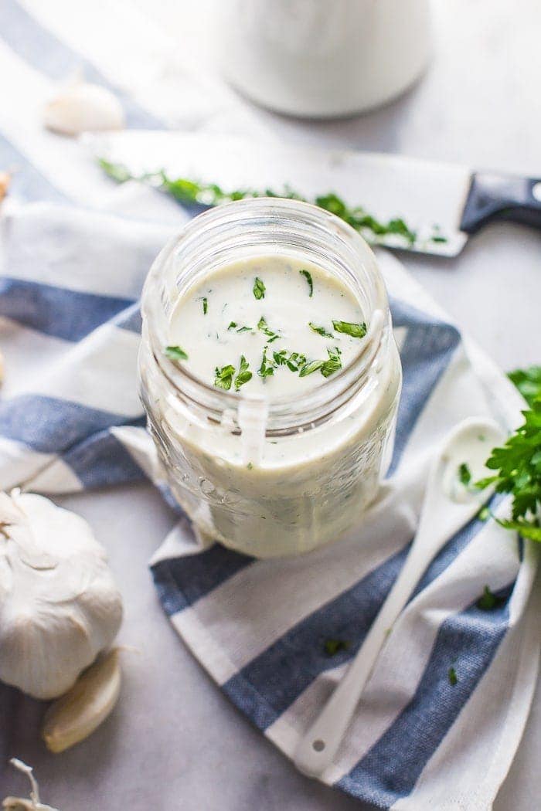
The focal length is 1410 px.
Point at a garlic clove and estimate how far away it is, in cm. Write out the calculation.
Position in the image: (83, 704)
Edge pixels: (48, 748), (117, 649)
Size in pixels = √((117 − 48)² + (748 − 649)²) = 121 px
Real size ≈ 3.9 cm
Distance from the camera = focal length × real size ÷ size in pixels = 1410 × 3.9 ÷ 121 = 45.4 cm
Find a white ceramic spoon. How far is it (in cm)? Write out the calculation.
Position in the image: (423, 551)
Edge pixels: (306, 773), (488, 420)
Size in pixels = √((488 − 306)² + (773 − 420)²) = 397 px
Real size ≈ 13.3 cm
Distance from the camera = focal length × real size ÷ size in pixels = 1410 × 13.3 ÷ 397 = 47.2 cm
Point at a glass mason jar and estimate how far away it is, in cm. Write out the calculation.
Position in the image: (285, 432)
Edge pixels: (256, 200), (283, 553)
Size in pixels = √((283 − 256)² + (553 − 200)²) = 354 px
Real size ≈ 10.4 cm
Distance from the camera = focal length × real size ÷ size in pixels = 1410 × 10.4 ÷ 354 = 41.4 cm
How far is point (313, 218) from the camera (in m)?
0.416
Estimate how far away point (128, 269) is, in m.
0.506
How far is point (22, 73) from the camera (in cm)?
57.2
